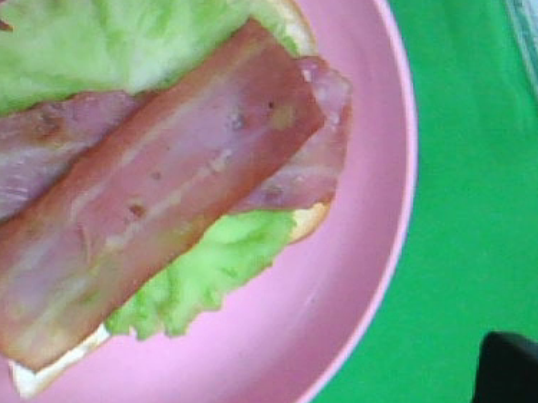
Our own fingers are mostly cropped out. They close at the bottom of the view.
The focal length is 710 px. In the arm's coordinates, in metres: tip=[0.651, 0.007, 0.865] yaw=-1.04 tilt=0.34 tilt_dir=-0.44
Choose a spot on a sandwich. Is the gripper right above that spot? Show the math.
Sandwich: at (126, 142)
Spot straight below the gripper: (92, 253)
Offset right in the picture ≈ 0.010 m
Offset up in the picture ≈ 0.033 m
Picture right, in the arm's axes = (cos(yaw), sin(yaw)) = (cos(-1.04), sin(-1.04)) = (0.506, -0.862)
Picture up, in the arm's axes = (-sin(yaw), cos(yaw)) = (0.862, 0.506)
Move = offset right * picture right + offset up * picture up = 0.010 * (0.506, -0.862) + 0.033 * (0.862, 0.506) = (0.034, 0.008) m
Goal = tip + move = (0.651, 0.007) + (0.034, 0.008) = (0.685, 0.015) m
Length of the move = sqrt(0.034^2 + 0.008^2) = 0.035 m
Lined up (within 0.02 m)? 0.035 >= 0.02, so no
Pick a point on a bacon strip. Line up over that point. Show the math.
Bacon strip: at (46, 276)
Spot straight below the gripper: (92, 253)
Offset right in the picture ≈ -0.014 m
Offset up in the picture ≈ -0.006 m
Picture right, in the arm's axes = (cos(yaw), sin(yaw)) = (cos(-1.04), sin(-1.04)) = (0.506, -0.862)
Picture up, in the arm's axes = (-sin(yaw), cos(yaw)) = (0.862, 0.506)
Move = offset right * picture right + offset up * picture up = -0.014 * (0.506, -0.862) + (-0.006) * (0.862, 0.506) = (-0.012, 0.009) m
Goal = tip + move = (0.651, 0.007) + (-0.012, 0.009) = (0.639, 0.016) m
Length of the move = sqrt((-0.012)^2 + 0.009^2) = 0.015 m
Lined up before moving (within 0.02 m)? 0.015 < 0.02, so yes
